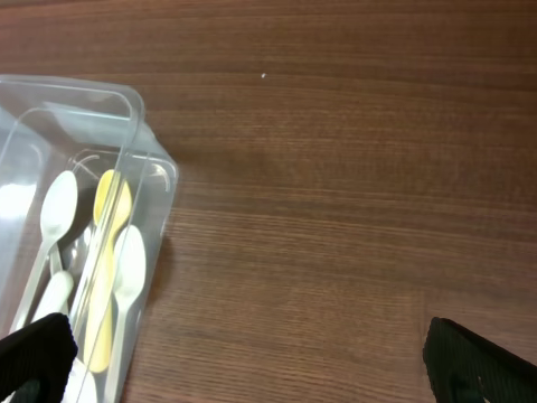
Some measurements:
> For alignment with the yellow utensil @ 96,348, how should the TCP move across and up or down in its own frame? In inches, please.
Move the gripper 4.6in to the left and 5.7in down.
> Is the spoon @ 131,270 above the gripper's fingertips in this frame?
Yes.
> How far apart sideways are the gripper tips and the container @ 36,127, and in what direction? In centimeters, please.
Around 17.7cm to the left.
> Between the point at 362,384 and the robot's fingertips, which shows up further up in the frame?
The robot's fingertips are further up in the frame.
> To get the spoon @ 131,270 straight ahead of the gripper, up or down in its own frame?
To aim directly at the spoon @ 131,270, the end effector must shift, in its own frame, down.
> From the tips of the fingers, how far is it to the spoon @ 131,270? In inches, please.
About 8.1in straight-line.
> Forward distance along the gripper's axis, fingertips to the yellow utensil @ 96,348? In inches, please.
Roughly 5.1in ahead of the tips.
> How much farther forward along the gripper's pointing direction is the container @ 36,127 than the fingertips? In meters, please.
0.223m along the approach axis.
